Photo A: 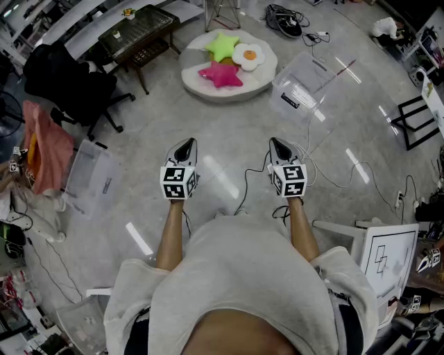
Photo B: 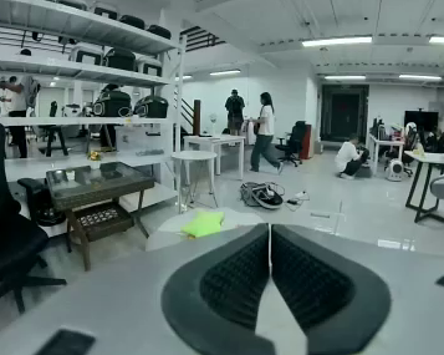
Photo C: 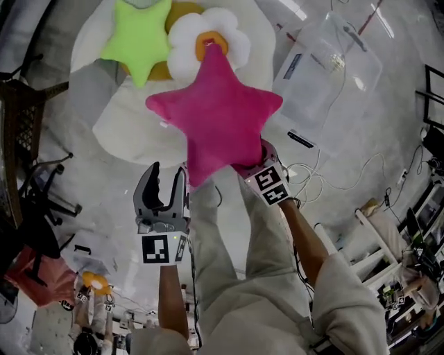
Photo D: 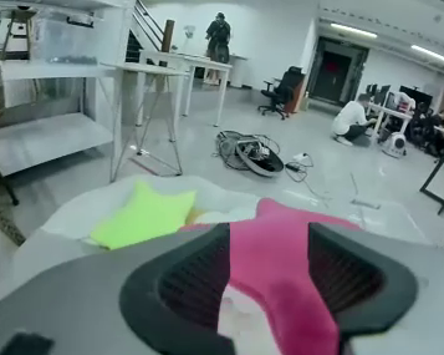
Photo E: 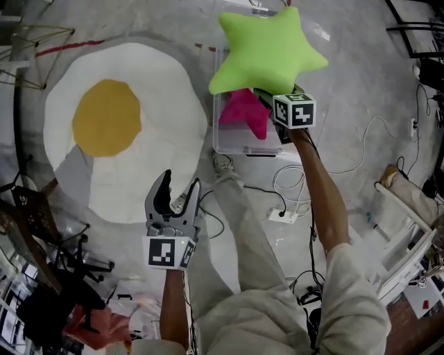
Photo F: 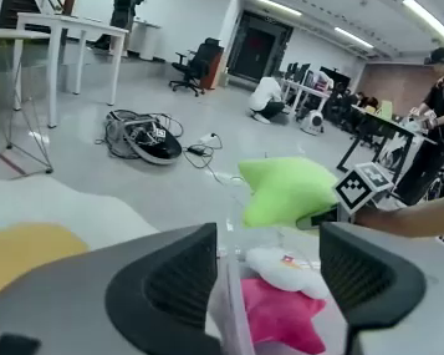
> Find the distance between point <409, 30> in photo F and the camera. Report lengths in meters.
1.91 m
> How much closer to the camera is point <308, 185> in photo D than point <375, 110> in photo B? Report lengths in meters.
2.95 m
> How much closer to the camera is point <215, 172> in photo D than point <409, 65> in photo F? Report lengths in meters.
1.44 m
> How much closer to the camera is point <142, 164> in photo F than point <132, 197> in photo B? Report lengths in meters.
0.95 m
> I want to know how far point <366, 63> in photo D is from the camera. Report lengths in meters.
3.82 m
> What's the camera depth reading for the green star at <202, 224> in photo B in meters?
1.47 m
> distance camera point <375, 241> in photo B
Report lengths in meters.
1.44 m
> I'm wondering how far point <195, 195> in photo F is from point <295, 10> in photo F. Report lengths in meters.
5.07 m
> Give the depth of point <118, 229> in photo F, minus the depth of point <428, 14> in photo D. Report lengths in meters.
-0.70 m
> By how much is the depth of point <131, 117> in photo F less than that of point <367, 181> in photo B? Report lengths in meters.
1.37 m
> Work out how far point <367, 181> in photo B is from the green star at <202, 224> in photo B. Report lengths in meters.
3.31 m
